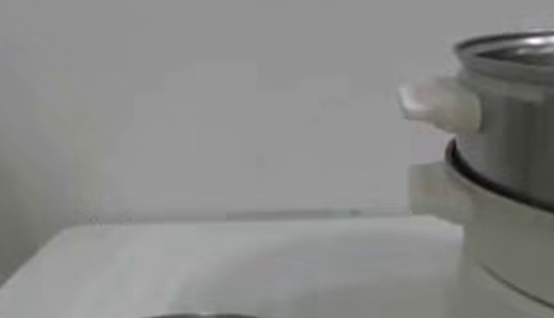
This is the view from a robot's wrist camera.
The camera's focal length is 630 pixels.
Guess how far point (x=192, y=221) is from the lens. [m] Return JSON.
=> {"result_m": 0.768}
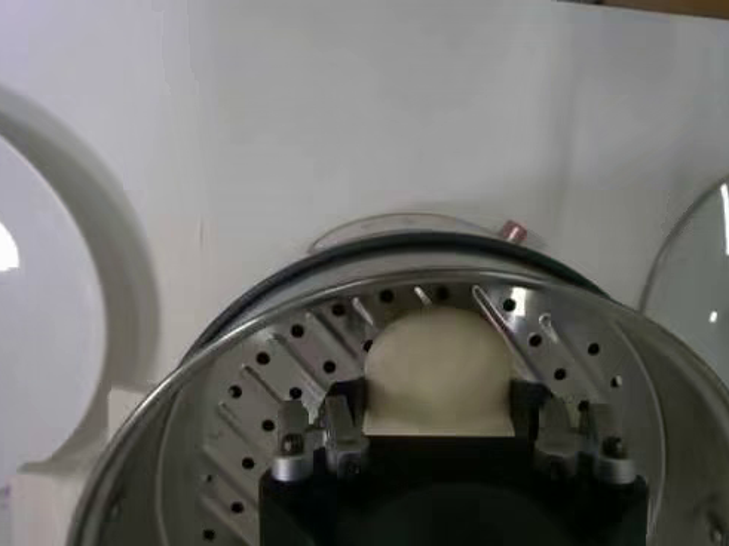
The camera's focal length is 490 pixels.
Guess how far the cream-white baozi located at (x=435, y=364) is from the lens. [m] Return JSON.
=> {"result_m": 0.228}
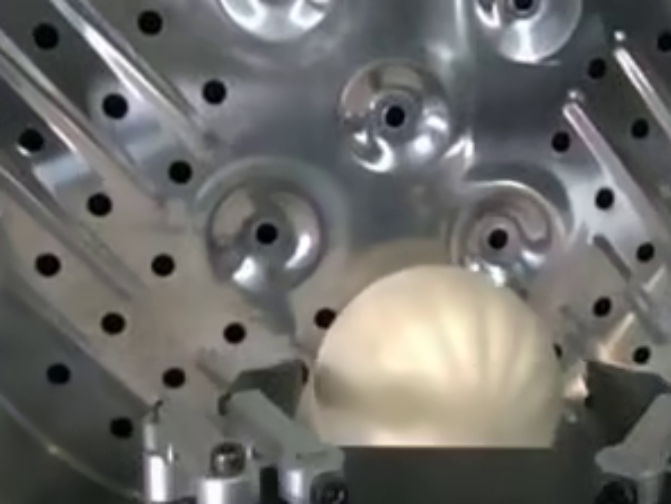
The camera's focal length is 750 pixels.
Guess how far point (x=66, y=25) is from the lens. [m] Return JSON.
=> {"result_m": 0.208}
